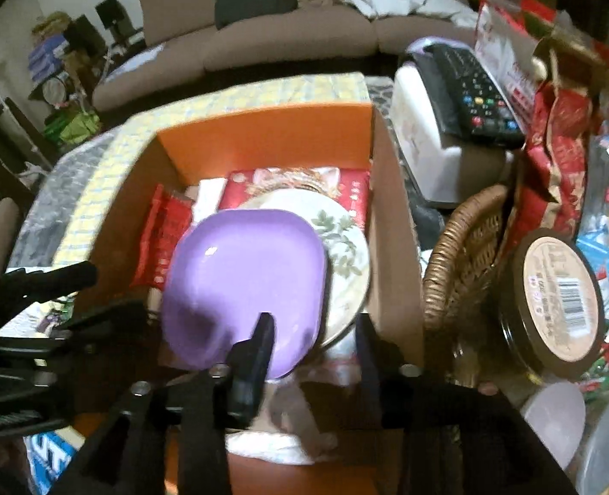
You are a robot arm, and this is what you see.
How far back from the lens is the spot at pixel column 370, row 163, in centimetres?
That's 25.1 cm.
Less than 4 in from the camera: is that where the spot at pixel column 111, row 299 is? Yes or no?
no
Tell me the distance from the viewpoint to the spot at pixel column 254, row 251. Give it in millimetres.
219 mm.
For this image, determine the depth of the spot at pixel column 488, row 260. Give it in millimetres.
The spot at pixel column 488, row 260 sits about 207 mm away.
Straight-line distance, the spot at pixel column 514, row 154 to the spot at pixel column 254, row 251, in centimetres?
~23.8 cm
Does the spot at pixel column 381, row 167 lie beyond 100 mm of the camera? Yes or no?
yes
